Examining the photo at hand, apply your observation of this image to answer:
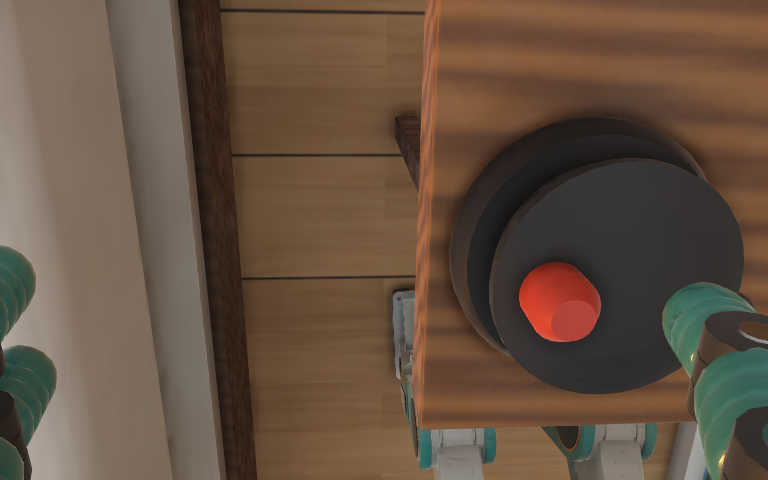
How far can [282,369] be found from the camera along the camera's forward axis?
1203 mm

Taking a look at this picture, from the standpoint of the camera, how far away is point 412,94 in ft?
3.37

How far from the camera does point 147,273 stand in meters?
0.83

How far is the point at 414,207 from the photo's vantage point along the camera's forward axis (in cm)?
109.9

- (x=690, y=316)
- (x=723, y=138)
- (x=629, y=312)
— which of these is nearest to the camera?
(x=690, y=316)

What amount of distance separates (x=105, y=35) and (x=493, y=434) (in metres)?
0.61

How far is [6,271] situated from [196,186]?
0.76 metres

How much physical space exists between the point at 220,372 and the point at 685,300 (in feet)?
2.97

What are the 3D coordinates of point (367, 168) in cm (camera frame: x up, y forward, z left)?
(13.0, 106.7, 3.0)

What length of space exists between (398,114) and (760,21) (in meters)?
0.82

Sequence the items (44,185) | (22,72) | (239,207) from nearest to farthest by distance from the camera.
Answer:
(22,72) → (44,185) → (239,207)

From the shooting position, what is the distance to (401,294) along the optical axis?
1.13 meters

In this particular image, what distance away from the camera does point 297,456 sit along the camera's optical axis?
1282mm

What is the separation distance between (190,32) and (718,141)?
2.248 feet

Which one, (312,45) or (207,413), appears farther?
(312,45)

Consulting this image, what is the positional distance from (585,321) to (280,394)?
1.10 meters

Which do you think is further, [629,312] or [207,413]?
[207,413]

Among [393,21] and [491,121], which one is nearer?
[491,121]

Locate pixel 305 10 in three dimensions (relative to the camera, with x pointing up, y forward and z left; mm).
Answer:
(379, 968, 130)

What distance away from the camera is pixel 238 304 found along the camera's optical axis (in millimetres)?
1039

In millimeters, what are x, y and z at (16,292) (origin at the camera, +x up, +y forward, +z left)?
(-10, 110, 69)

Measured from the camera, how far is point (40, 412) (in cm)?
11.6

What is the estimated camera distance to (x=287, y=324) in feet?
3.83
